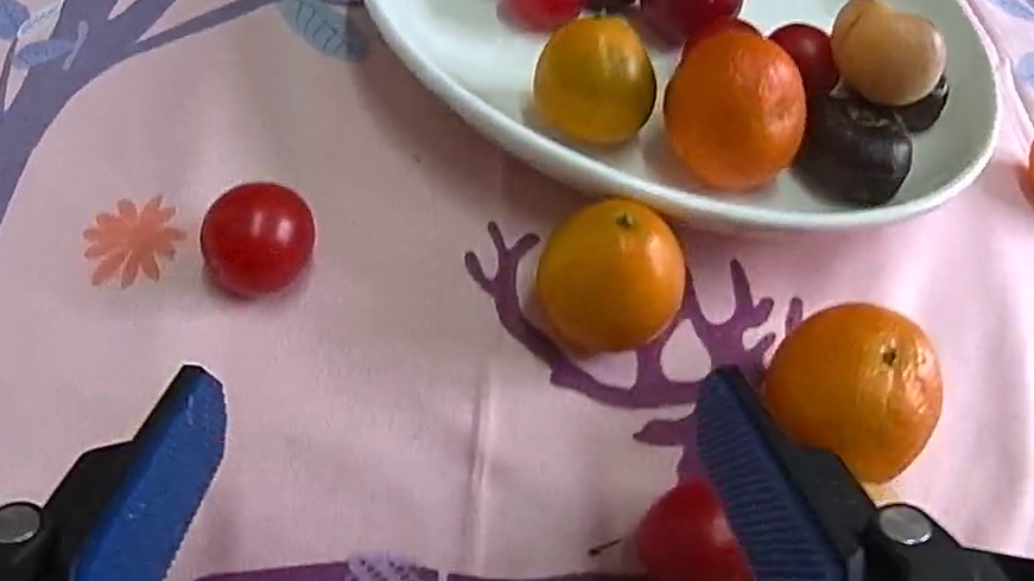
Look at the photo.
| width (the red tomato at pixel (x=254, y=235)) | 3.0 centimeters |
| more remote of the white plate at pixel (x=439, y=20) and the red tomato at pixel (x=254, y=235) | The white plate |
